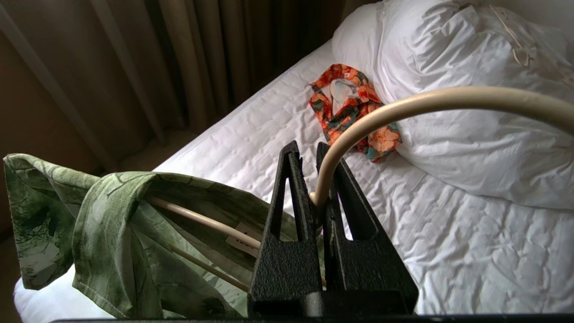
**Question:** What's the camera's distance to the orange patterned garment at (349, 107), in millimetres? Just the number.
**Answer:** 973

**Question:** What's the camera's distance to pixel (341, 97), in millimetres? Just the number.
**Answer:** 1064

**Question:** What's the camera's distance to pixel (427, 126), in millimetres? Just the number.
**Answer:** 902

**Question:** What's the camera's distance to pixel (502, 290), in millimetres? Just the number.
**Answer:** 740

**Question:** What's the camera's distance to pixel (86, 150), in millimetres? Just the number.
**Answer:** 1767

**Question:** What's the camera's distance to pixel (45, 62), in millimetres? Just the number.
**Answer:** 1363

